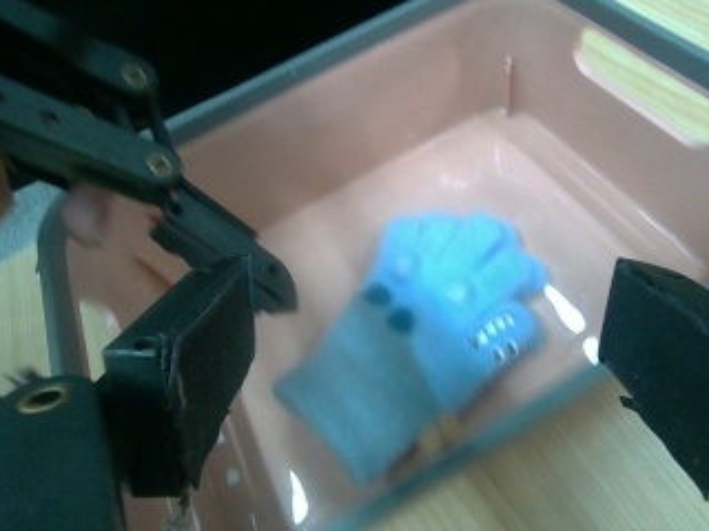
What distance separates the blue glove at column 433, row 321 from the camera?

about 22.1 cm

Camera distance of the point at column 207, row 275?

about 8.5 cm

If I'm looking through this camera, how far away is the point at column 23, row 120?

about 9.1 cm

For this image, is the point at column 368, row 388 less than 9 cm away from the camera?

no

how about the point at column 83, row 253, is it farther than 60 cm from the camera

no

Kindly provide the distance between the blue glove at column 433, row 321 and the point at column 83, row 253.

about 16.4 cm

